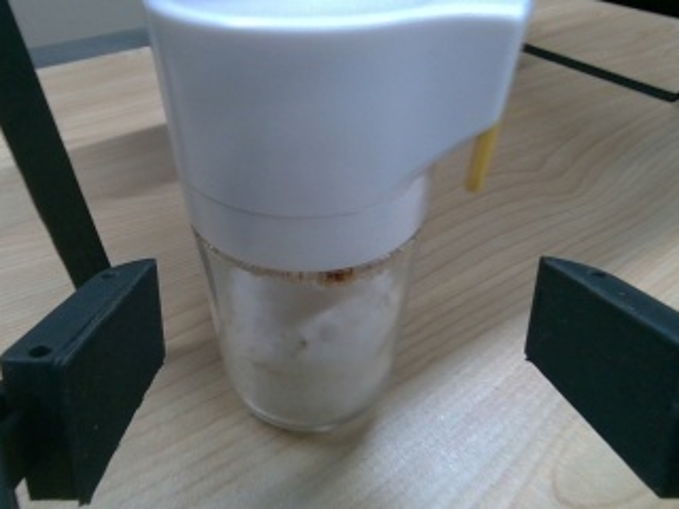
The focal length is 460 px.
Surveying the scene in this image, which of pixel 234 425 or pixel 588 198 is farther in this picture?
pixel 588 198

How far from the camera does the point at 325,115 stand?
87 mm

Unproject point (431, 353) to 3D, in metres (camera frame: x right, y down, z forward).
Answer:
(0.037, 0.040, 0.191)

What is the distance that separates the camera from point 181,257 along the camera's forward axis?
22.6 cm

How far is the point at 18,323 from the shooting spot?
19.0 centimetres

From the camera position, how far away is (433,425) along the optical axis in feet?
0.55

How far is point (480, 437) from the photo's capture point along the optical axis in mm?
165

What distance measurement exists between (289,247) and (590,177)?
25.2cm

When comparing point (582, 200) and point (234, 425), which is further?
point (582, 200)

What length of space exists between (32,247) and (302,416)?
17.6cm

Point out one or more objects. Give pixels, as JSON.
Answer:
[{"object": "jar", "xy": [308, 319]}]

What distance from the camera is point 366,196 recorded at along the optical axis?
0.330 feet

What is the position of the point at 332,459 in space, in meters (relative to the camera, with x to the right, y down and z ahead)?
(-0.003, 0.069, 0.156)

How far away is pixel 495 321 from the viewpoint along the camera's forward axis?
8.07 inches

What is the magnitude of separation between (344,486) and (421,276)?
104 millimetres

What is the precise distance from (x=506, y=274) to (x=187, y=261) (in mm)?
154

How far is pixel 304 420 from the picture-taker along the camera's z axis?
0.15m

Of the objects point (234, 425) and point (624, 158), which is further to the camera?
point (624, 158)
